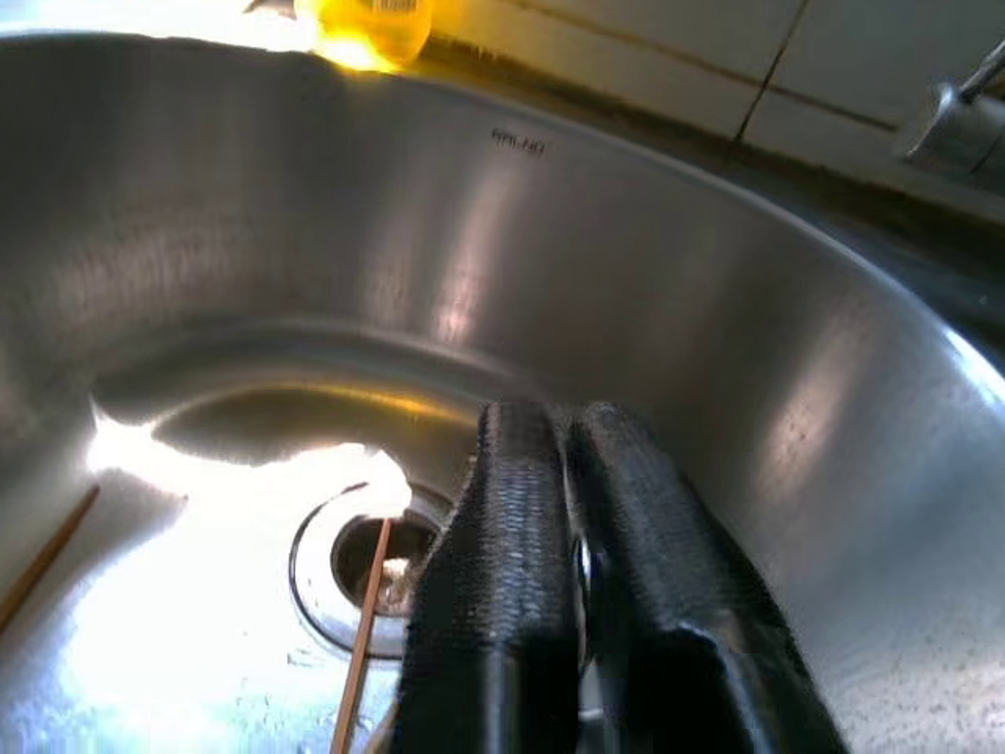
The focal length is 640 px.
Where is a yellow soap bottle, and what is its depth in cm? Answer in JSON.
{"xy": [357, 30], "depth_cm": 31.5}
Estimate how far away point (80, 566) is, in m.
0.312
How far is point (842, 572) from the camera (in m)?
0.288
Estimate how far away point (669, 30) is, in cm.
34.0
